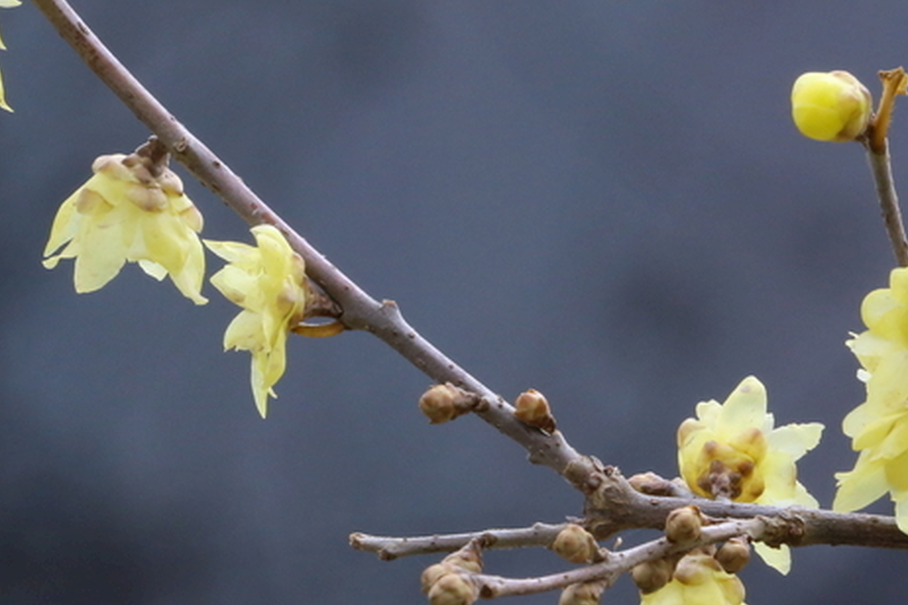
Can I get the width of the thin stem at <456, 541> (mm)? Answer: 2 mm
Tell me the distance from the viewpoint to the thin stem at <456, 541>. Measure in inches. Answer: 7.4 in
